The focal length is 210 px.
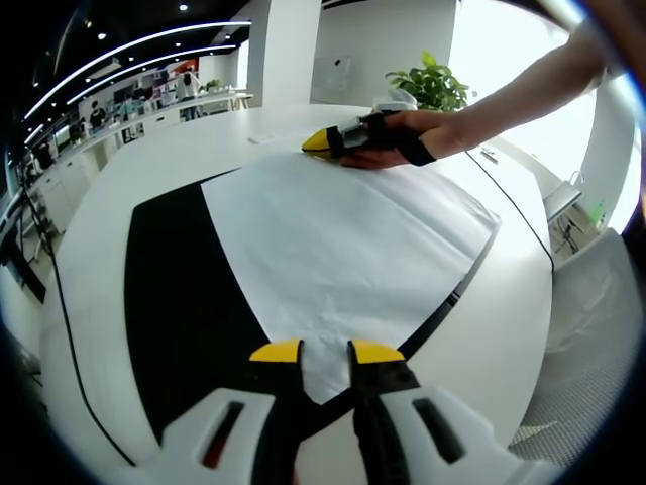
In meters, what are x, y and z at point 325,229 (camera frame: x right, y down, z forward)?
(0.000, -0.012, 0.202)

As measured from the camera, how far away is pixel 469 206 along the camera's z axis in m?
0.266

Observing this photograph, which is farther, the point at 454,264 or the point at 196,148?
the point at 196,148

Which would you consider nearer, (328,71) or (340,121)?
(340,121)

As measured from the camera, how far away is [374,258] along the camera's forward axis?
179 mm

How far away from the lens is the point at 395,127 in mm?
253

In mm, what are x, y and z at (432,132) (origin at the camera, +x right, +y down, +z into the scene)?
(136, -140, 221)

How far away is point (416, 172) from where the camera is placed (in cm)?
33.4

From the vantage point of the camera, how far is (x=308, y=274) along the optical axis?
163mm

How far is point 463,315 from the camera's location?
147 mm

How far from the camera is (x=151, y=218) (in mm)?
196

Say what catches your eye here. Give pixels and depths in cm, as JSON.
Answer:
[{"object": "leafy plant", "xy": [429, 86], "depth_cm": 59.3}]

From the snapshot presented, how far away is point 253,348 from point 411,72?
958 mm

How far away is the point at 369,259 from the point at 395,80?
0.922 metres

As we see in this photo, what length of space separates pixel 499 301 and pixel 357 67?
130.63 inches

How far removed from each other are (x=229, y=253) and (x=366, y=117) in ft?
0.809

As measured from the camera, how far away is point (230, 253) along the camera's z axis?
0.564ft

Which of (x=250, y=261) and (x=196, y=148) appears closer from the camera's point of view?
(x=250, y=261)
